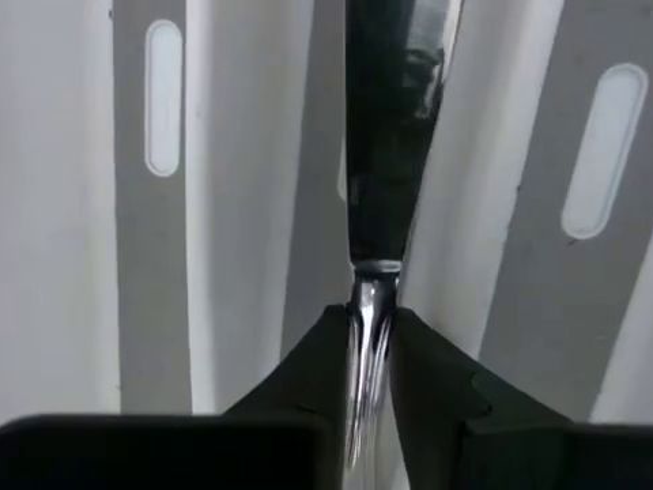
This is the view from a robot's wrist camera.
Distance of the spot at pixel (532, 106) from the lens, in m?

0.102 metres

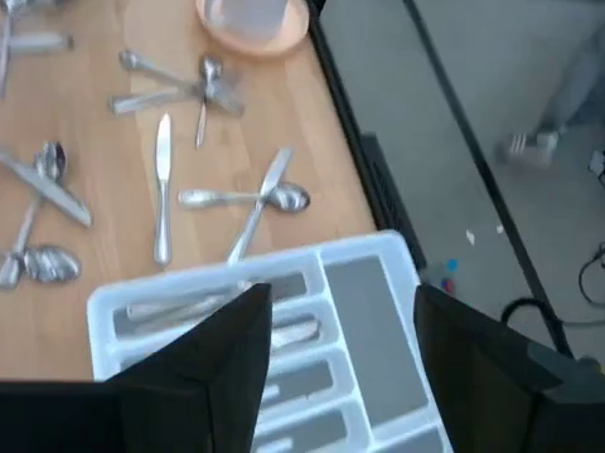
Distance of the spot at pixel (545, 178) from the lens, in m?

2.034 metres

